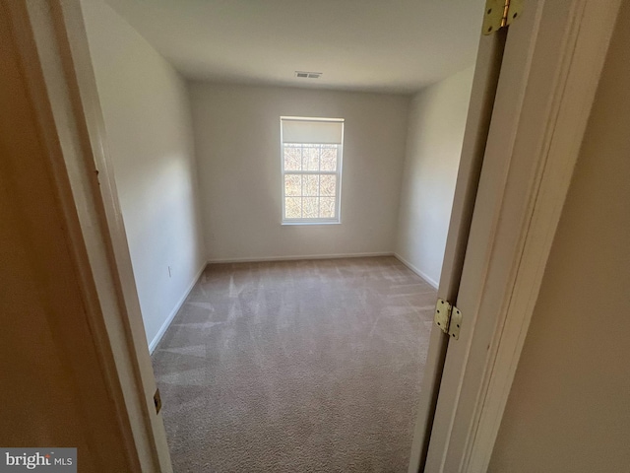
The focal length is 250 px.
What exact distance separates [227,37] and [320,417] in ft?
9.39

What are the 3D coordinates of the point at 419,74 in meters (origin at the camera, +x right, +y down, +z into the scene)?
(1.17, -1.81, 2.85)

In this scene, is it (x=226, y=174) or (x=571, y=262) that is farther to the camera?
(x=226, y=174)

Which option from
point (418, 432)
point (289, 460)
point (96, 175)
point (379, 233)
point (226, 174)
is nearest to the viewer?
point (96, 175)

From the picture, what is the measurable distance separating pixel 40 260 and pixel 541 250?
37.2 inches

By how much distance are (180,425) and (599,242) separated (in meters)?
2.04

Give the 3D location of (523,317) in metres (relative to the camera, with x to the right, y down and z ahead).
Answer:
(0.47, 0.18, 0.57)

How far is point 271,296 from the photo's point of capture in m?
3.02

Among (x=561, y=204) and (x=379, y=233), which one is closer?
(x=561, y=204)

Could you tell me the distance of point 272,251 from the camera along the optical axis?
4.04 meters

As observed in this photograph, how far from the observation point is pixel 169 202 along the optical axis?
258cm

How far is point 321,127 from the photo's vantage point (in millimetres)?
3725

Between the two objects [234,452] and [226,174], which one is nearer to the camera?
[234,452]

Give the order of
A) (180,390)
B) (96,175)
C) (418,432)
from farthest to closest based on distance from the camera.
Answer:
(180,390), (418,432), (96,175)

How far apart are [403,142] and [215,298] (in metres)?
3.46

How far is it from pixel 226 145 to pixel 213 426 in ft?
10.4

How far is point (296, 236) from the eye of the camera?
405 centimetres

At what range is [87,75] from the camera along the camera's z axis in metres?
0.44

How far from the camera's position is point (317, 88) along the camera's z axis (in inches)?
136

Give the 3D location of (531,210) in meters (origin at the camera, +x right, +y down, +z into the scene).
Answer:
(0.42, -0.05, 0.50)

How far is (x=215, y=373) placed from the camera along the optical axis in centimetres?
190

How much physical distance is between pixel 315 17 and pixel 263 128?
1.92 metres

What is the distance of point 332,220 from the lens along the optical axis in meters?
4.14
